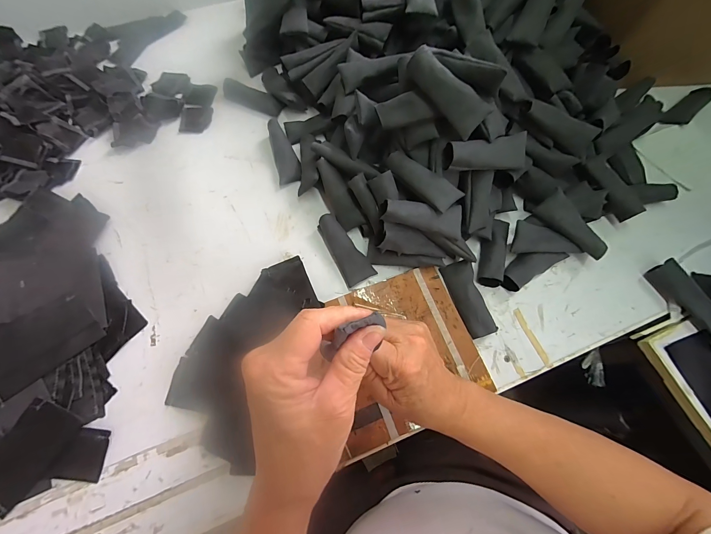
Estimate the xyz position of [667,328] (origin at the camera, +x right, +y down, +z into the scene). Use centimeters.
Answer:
(40.8, 8.1, 40.5)

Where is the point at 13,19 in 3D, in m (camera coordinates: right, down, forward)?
(-0.617, -0.447, 0.559)

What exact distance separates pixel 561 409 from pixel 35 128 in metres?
1.188

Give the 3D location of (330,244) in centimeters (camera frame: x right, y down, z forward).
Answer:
(-3.4, -3.1, 42.3)

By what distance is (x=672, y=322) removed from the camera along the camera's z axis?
1.336ft

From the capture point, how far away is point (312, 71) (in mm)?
484

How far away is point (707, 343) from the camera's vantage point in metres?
0.392

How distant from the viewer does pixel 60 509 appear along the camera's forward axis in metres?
0.327

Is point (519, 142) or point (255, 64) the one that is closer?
point (519, 142)

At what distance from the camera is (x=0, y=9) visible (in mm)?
542

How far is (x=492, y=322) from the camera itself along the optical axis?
397 millimetres

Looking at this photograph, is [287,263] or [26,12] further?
[26,12]

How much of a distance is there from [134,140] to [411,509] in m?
0.651

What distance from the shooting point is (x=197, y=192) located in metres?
0.475

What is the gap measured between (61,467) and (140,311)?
0.177 meters

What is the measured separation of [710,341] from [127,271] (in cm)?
76.7

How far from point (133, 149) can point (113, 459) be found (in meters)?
0.445

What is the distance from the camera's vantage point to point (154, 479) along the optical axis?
0.339m

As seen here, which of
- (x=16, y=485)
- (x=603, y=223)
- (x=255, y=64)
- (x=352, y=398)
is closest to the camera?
(x=352, y=398)

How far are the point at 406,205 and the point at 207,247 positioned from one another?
0.943 ft

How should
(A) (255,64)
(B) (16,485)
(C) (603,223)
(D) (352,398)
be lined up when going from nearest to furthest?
(D) (352,398) → (B) (16,485) → (C) (603,223) → (A) (255,64)

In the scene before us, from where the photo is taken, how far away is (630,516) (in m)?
0.232

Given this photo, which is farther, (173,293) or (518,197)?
(518,197)
